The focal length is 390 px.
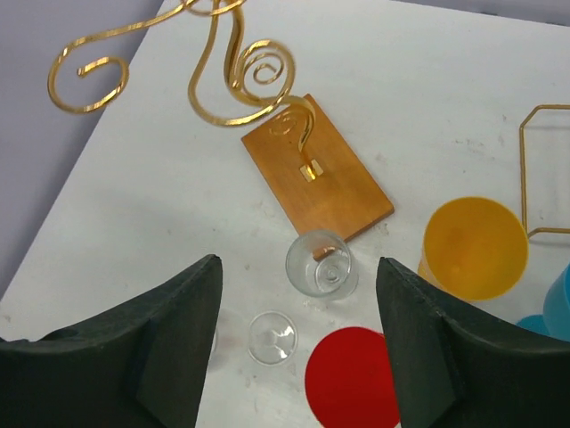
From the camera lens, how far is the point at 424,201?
48.8 centimetres

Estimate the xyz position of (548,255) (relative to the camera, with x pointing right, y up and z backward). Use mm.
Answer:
(306, -48, -430)

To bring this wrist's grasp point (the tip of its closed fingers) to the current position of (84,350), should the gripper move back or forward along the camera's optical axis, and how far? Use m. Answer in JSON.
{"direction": "back", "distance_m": 0.091}

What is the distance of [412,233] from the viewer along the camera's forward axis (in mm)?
480

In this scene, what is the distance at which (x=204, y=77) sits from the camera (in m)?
0.644

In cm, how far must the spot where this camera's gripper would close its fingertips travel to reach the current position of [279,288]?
36.8

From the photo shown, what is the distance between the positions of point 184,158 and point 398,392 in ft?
1.798

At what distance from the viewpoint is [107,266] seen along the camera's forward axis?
59.1 cm

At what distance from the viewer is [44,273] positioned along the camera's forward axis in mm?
619

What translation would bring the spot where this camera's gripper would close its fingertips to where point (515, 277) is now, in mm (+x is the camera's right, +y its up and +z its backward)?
(174, -31, -140)

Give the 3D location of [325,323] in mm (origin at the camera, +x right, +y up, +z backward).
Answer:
(51, -136, -479)

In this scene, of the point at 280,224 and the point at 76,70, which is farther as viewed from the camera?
the point at 76,70

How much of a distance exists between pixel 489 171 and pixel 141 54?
606 mm

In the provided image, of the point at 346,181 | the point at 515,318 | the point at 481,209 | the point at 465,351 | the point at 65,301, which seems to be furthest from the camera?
the point at 65,301

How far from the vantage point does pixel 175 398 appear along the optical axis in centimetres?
9.8

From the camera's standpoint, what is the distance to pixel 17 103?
0.576 metres

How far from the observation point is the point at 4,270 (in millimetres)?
634

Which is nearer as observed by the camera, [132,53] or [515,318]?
[515,318]

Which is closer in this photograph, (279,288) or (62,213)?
(279,288)

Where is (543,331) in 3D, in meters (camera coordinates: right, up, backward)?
(0.266, -0.121, -0.381)

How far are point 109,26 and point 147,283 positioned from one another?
44.0 centimetres

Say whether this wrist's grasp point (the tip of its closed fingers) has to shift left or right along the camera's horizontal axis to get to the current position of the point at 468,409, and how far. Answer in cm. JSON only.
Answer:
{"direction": "right", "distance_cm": 2.8}

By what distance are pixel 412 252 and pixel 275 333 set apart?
201 millimetres

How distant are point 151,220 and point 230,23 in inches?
14.10

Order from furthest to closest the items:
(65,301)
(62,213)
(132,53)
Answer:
(132,53) → (62,213) → (65,301)

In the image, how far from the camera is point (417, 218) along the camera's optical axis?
0.484m

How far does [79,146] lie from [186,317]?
2.199 feet
